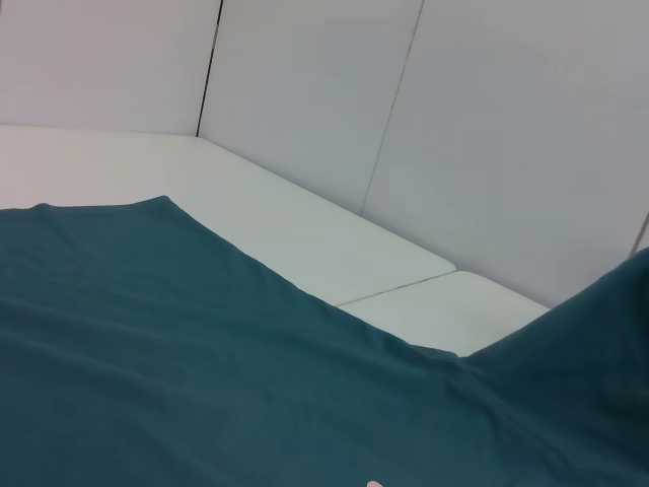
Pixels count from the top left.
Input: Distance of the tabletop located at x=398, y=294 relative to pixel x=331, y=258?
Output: 10.0 centimeters
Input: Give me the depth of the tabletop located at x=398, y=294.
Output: 71.1 centimeters
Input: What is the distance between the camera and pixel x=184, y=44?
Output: 107.5 centimeters
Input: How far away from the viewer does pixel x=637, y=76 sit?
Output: 73.7 centimeters
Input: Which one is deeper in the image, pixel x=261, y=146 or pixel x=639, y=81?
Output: pixel x=261, y=146
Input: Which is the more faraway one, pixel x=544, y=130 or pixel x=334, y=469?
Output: pixel x=544, y=130
